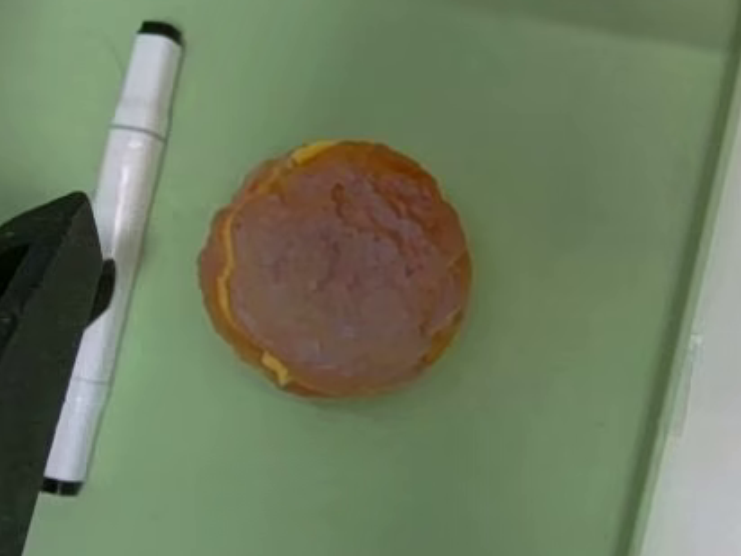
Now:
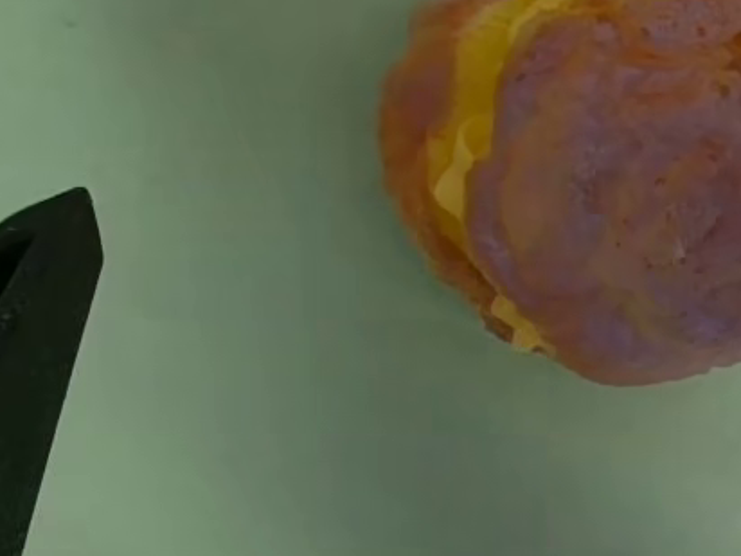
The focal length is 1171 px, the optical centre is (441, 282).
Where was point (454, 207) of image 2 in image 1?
[227, 307]
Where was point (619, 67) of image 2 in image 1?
[280, 210]
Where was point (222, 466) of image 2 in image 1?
[151, 518]
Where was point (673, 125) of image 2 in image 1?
[307, 230]
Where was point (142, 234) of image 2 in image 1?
[94, 386]
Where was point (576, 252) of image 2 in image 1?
[276, 303]
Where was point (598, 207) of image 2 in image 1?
[281, 278]
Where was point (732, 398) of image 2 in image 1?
[437, 413]
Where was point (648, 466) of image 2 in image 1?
[397, 465]
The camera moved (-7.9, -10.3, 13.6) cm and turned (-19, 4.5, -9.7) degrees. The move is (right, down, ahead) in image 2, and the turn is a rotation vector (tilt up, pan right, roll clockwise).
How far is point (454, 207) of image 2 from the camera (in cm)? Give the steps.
Same point in image 1: (227, 307)
Lens distortion: small
Corrected for the turn = (227, 307) rotated by (19, -4.5, 9.7) degrees = (149, -144)
Disparity in y = -144 - 207 = -351 px
Pixels from centre = -144 - 282 = -426 px
Depth = (focal length · move down - pixels from centre · move ahead) / disparity = (1171 · (-10.3) - (-426) · 13.6) / (-351) = (-12061.3 - (-5793.6)) / (-351) = -6267.7 / (-351) = 17.9 cm
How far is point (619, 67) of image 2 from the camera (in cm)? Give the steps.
Same point in image 1: (280, 210)
Lens distortion: small
Corrected for the turn = (280, 210) rotated by (19, -4.5, 9.7) degrees = (218, -244)
Disparity in x = 218 - 619 = -401 px
Pixels from centre = 218 - 441 = -223 px
Depth = (focal length · move right - pixels from centre · move ahead) / disparity = (1171 · (-7.9) - (-223) · 13.6) / (-401) = (-9250.9 - (-3032.8)) / (-401) = -6218.1 / (-401) = 15.5 cm
